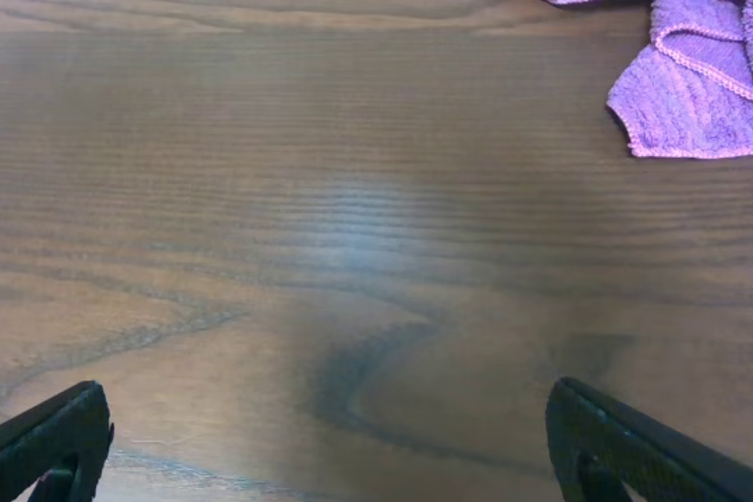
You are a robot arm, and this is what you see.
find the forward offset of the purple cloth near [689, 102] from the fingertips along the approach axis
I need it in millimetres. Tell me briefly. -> About 163 millimeters along the axis.
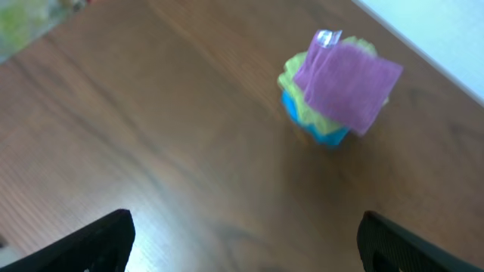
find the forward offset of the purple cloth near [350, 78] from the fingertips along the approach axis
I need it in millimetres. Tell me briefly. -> About 308 millimeters along the axis.
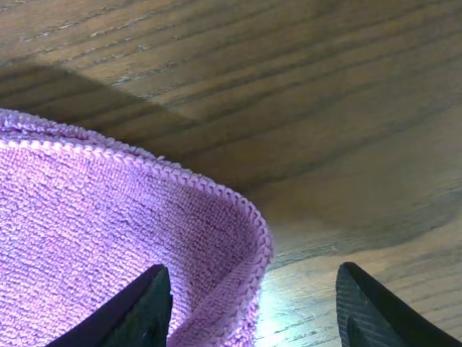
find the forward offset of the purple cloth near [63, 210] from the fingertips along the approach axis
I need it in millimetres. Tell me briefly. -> About 21 millimeters along the axis.
